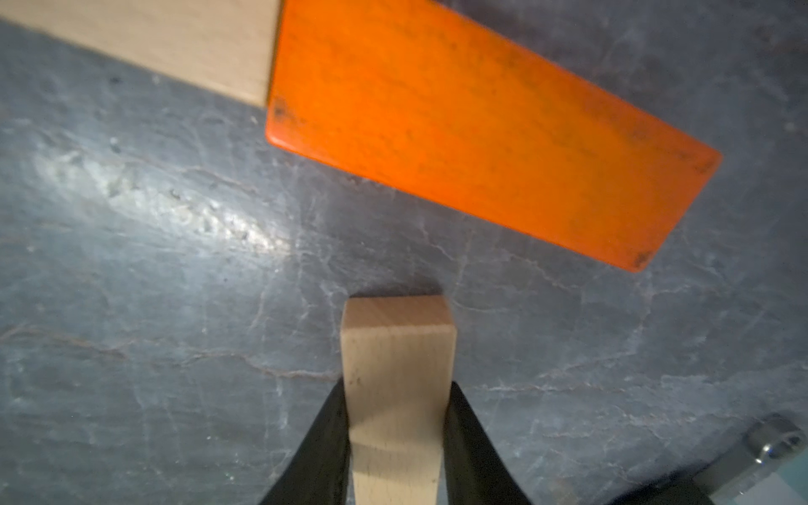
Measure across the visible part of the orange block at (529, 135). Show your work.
Physical size ≈ 9.1 cm
Opposite edges: (275, 46), (697, 194)
Apparent size = √((697 − 275)² + (194 − 46)²) = 447 px
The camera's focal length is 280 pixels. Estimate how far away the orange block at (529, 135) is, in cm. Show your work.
Distance from the camera = focal length × physical size / apparent size = 280 × 9.1 / 447 = 5.7 cm
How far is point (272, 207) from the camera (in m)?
0.070
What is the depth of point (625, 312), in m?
0.094
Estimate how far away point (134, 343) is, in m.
0.083
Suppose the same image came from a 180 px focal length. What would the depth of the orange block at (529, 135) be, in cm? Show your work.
Distance from the camera = focal length × physical size / apparent size = 180 × 9.1 / 447 = 3.7 cm
